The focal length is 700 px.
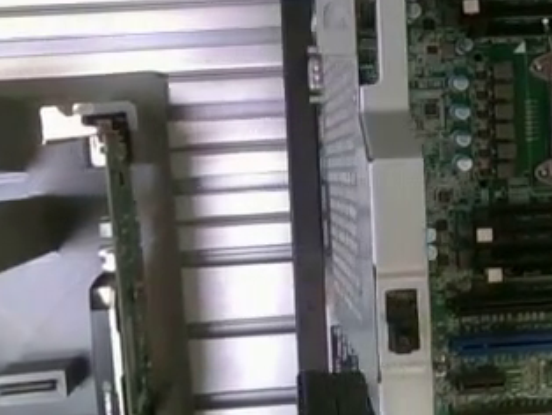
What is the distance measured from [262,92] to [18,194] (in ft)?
0.460

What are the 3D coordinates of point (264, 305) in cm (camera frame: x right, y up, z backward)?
(-0.6, -5.3, -38.2)

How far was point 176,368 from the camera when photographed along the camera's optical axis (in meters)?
0.379

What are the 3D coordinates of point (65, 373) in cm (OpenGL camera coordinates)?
(-10.6, -8.4, -35.5)

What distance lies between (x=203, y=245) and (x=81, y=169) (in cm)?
7.6

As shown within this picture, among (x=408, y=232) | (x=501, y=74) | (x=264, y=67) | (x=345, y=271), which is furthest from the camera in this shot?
(x=264, y=67)

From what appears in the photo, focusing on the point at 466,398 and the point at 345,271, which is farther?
the point at 466,398

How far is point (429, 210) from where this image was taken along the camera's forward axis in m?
0.361

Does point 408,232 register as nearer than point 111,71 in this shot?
Yes

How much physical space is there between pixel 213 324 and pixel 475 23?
211mm

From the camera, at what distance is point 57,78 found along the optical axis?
36.7 cm

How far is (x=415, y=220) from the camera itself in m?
0.209

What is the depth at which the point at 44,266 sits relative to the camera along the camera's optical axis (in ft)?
1.212

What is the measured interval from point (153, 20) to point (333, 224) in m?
0.152

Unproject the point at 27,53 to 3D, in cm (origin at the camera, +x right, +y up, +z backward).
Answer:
(-13.3, 8.3, -37.0)

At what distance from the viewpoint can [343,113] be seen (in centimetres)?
25.6

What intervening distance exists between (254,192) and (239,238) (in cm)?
2.6

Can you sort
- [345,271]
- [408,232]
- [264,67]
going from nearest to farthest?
1. [408,232]
2. [345,271]
3. [264,67]

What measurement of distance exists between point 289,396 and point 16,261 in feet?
0.544

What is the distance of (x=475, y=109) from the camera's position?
14.08 inches

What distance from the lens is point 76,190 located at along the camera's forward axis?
1.210 feet

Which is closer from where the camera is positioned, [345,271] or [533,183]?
[345,271]

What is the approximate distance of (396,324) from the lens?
212 mm
